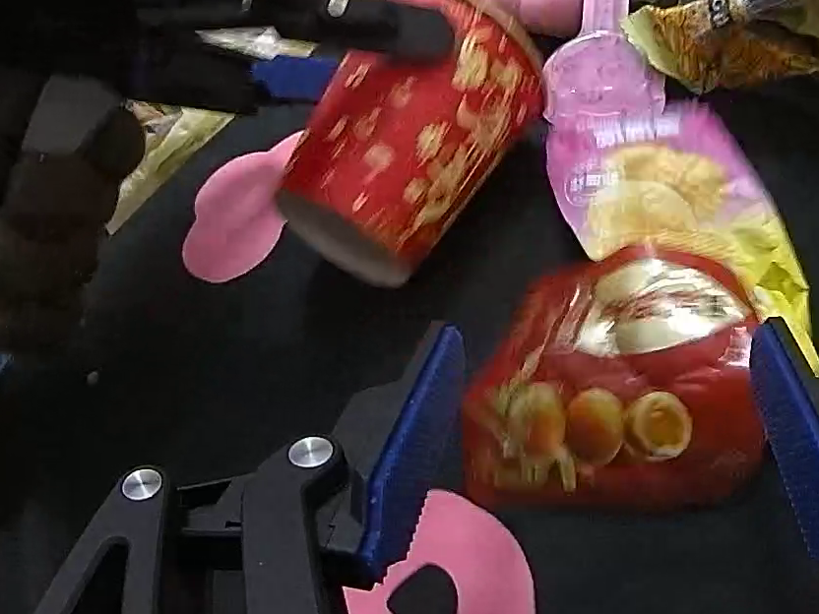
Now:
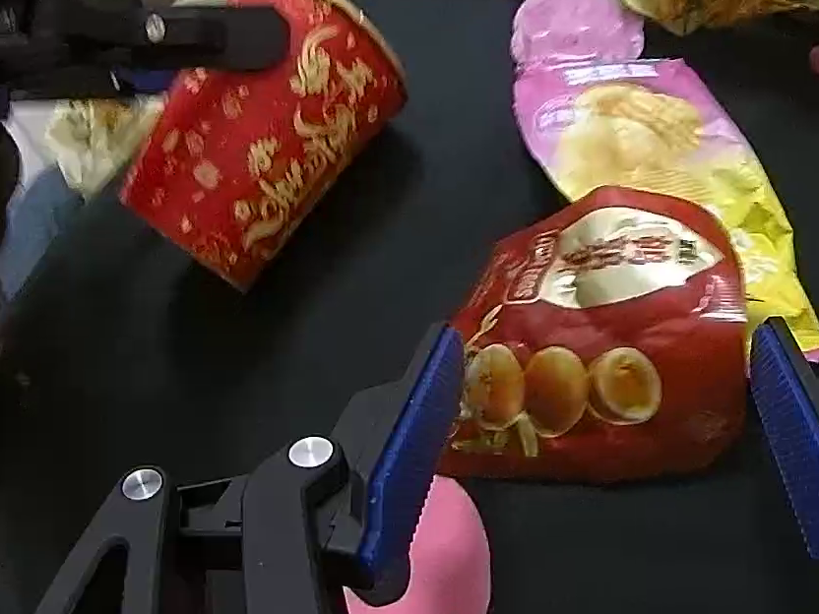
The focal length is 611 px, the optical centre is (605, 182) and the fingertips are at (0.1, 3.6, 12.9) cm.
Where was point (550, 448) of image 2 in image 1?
[587, 481]
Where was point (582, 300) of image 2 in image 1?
[620, 348]
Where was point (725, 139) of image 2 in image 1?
[746, 198]
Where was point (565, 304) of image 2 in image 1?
[604, 351]
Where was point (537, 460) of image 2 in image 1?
[575, 492]
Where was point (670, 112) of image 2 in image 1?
[694, 173]
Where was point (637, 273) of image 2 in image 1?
[669, 325]
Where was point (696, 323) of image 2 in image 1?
[722, 371]
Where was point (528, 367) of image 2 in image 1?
[569, 407]
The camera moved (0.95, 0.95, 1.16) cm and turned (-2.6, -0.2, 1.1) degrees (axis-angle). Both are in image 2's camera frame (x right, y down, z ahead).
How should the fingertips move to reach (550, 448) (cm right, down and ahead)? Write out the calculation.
In image 1: (587, 481)
Lens distortion: significant, but it mostly cancels in the depth
With the camera's turn undone = (587, 481) rotated by (2.6, 0.2, -1.1) degrees = (595, 448)
Shift in x = 595 − 550 = 45 px
Pixels from centre = 595 − 605 = -10 px
Depth = (focal length × move right − pixels from centre × move ahead) / shift = (611 × 0.95 − (-10) × 1.16) / 45 = (580.45 − (-11.6)) / 45 = 592.05 / 45 = 13.2 cm
Right of the camera ≈ -1.3 cm
Down from the camera ≈ 6.2 cm
Offset = (right, down, depth) − fingertips = (-1.3, 6.2, 13.2) − (0.1, 3.6, 12.9) = (-1.4, 2.6, 0.3) cm
Between the fingers? no
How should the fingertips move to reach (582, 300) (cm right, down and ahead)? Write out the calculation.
In image 1: (620, 348)
Lens distortion: small
With the camera's turn undone = (620, 348) rotated by (2.6, 0.2, -1.1) degrees = (625, 318)
Shift in x = 625 − 582 = 43 px
Pixels from centre = 625 − 605 = 20 px
Depth = (focal length × move right − pixels from centre × move ahead) / shift = (611 × 0.95 − 20 × 1.16) / 43 = (580.45 − 23.2) / 43 = 557.25 / 43 = 13.0 cm
Right of the camera = (x − centre x) × depth / focal length = (582 − 605) × 13.0 / 611 = -0.5 cm
Down from the camera = (y − centre y) × depth / focal length = (300 − 182) × 13.0 / 611 = 2.5 cm
Offset = (right, down, depth) − fingertips = (-0.5, 2.5, 13.0) − (0.1, 3.6, 12.9) = (-0.6, -1.1, 0.1) cm
Between the fingers? maybe
